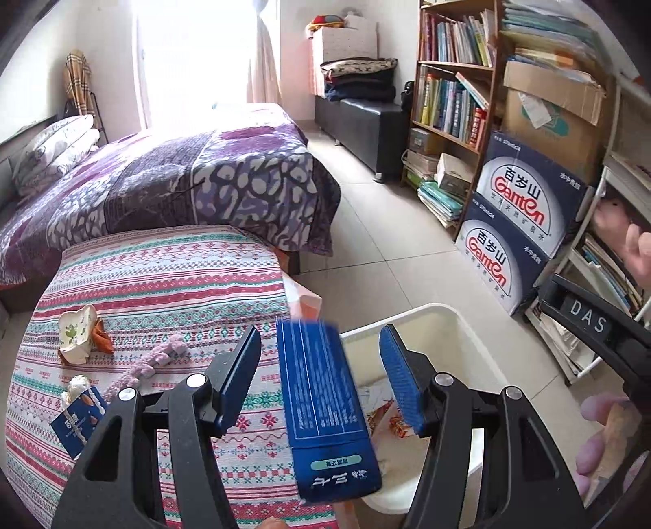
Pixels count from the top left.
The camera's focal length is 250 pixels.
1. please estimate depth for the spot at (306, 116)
218.1 centimeters
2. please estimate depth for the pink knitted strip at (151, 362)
24.3 centimeters
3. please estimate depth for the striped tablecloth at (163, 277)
35.0 centimeters
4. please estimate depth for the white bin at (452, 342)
32.3 centimeters
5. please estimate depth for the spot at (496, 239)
64.4 centimeters
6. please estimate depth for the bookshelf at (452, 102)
73.7 centimeters
